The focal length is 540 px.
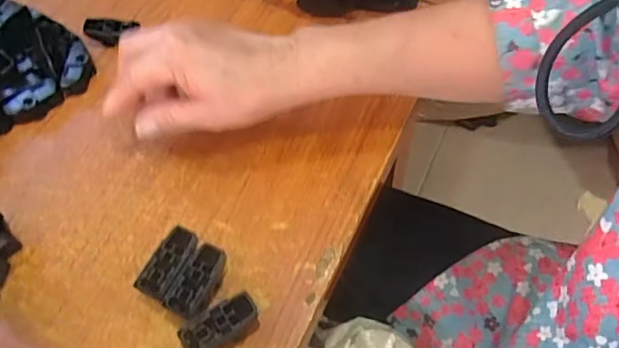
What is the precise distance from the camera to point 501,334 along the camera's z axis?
426 mm

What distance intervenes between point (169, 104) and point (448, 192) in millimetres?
837

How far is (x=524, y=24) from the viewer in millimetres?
336

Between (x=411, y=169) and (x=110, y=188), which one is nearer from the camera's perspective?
(x=110, y=188)

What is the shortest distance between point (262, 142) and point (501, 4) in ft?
0.644

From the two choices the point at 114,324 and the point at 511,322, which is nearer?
the point at 114,324

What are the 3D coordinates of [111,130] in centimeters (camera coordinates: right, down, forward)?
(-15.9, -3.5, 43.8)

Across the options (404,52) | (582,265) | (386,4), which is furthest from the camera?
(386,4)

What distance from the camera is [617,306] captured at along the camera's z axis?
11.34 inches

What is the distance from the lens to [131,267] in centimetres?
37.9

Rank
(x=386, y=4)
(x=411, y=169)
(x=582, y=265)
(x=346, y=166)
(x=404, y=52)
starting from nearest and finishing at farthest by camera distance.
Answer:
1. (x=582, y=265)
2. (x=404, y=52)
3. (x=346, y=166)
4. (x=386, y=4)
5. (x=411, y=169)

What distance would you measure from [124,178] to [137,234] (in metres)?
0.051

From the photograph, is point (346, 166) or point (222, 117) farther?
point (346, 166)

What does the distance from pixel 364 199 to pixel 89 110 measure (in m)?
0.239

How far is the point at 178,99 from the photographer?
37.7cm

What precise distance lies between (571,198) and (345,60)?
86.9 centimetres

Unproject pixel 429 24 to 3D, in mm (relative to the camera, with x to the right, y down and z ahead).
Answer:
(77, -96, 351)

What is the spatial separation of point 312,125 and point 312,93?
0.071 meters

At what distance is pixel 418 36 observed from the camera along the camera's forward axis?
1.142ft

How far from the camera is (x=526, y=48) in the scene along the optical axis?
1.106 feet

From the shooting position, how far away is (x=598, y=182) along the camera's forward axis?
41.34 inches

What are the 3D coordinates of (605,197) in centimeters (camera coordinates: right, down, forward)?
(56.7, 4.4, 104.1)

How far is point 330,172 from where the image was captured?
410mm
